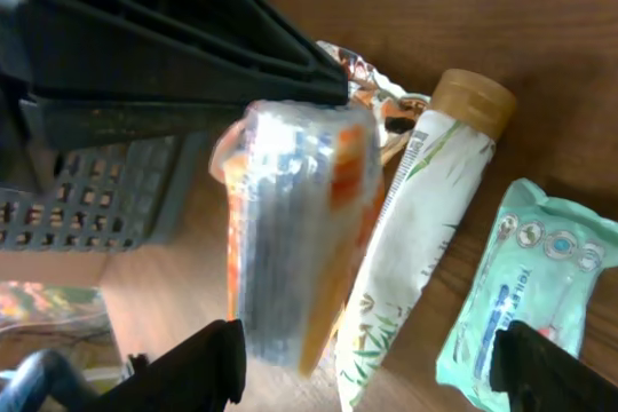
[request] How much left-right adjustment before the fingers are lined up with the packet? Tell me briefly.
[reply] Close to 1.5 cm left.
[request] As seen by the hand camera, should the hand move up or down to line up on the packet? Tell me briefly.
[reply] Up from the camera's view.
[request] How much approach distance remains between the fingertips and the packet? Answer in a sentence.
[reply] It's 0.5 cm.
